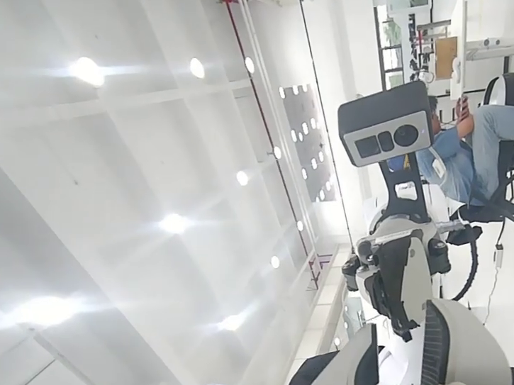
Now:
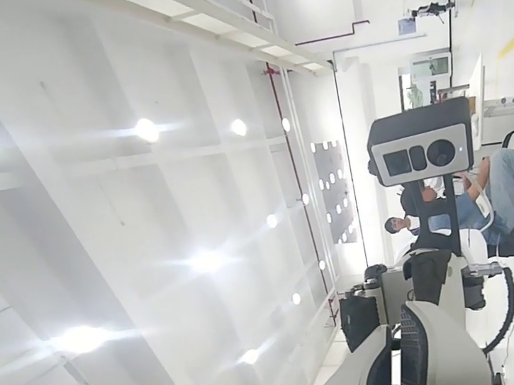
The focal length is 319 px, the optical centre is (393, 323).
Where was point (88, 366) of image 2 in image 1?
[61, 338]
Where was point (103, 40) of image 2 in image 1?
out of view
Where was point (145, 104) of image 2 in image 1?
[84, 39]
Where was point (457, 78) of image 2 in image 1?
[438, 11]
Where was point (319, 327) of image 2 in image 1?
[301, 291]
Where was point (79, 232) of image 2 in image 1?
[29, 194]
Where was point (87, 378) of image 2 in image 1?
[61, 351]
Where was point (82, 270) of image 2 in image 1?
[39, 236]
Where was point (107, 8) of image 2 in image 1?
out of view
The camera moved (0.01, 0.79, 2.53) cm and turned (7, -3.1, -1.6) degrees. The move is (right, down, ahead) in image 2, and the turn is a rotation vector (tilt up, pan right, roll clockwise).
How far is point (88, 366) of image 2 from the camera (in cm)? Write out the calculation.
In image 1: (61, 338)
Lens distortion: small
Without the rotation = (61, 338) rotated by (-7, 3.1, 1.6) degrees = (91, 367)
Disparity in x = 91 − 88 = 3 px, too small to triangulate
Depth by eye ≈ 292.7 cm
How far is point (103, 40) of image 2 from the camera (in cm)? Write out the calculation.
In image 1: out of view, so can't triangulate
Depth by eye ≈ 308.6 cm
